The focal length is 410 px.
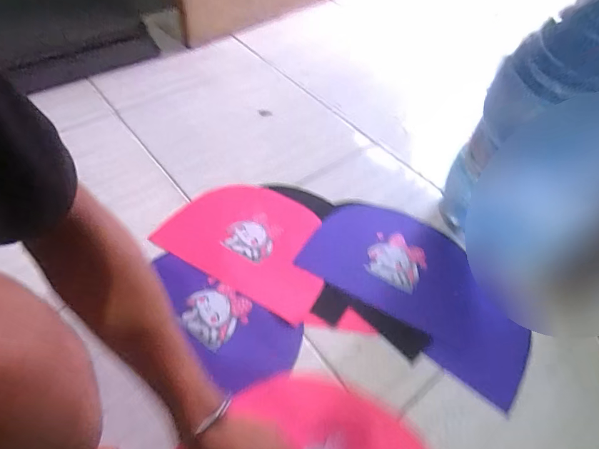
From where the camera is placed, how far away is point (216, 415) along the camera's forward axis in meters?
0.368

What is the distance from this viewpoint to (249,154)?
0.831 metres

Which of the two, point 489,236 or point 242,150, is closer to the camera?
point 489,236

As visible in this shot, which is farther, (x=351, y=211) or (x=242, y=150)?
(x=242, y=150)

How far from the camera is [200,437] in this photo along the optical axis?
1.171 ft

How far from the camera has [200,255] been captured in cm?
66.2

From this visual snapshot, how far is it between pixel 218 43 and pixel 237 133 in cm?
35.5

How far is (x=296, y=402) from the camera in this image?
52.7 cm

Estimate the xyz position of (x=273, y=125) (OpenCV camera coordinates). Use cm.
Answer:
(-5.6, -21.7, 89.1)

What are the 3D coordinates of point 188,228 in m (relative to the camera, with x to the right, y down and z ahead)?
(-0.189, 0.007, 0.690)

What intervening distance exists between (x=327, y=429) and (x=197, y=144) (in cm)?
59.3

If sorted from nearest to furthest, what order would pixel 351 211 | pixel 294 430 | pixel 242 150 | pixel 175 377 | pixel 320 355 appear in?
pixel 175 377, pixel 294 430, pixel 320 355, pixel 351 211, pixel 242 150

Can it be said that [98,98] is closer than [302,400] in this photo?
No

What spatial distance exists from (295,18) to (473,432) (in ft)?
3.653

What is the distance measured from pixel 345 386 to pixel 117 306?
325 millimetres

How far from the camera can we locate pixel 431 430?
0.511 metres

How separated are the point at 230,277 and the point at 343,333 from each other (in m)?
0.194

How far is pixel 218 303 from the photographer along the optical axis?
608mm

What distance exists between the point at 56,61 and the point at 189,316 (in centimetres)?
71.3

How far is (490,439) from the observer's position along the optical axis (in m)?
0.510

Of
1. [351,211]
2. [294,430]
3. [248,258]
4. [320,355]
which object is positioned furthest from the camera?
[351,211]

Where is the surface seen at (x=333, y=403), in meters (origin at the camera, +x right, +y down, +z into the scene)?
(0.043, 0.232, 0.529)

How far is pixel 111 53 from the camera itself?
94.6 centimetres
